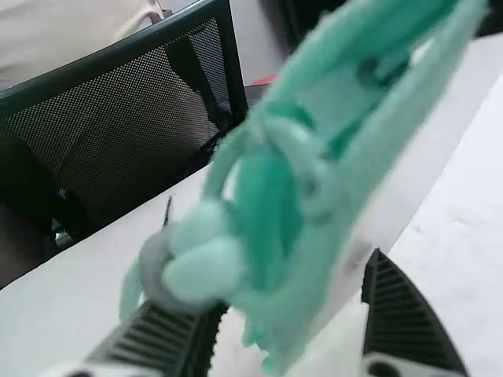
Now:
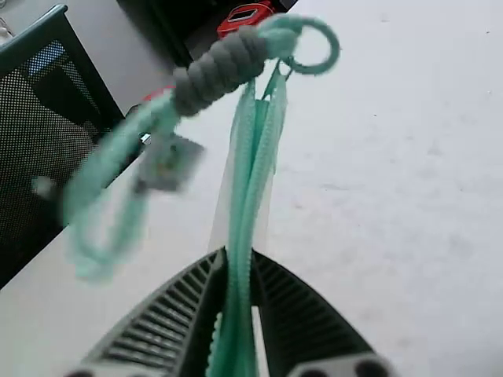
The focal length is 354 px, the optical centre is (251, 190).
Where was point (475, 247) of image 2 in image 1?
out of view
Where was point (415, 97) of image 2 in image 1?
out of view
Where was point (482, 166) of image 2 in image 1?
out of view
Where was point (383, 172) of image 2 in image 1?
out of view
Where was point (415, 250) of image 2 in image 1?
out of view
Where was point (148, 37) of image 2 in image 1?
[270, 20]
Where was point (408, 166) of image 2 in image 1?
out of view
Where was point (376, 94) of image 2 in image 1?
out of view
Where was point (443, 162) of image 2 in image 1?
out of view
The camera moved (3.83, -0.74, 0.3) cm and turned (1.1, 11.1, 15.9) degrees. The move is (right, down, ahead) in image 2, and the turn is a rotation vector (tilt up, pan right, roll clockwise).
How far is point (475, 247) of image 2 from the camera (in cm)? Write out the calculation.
In image 1: out of view, so can't triangulate
Depth by eye ≈ 23.6 cm
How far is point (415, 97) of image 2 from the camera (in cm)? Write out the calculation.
In image 1: out of view, so can't triangulate
Depth by eye ≈ 35.5 cm
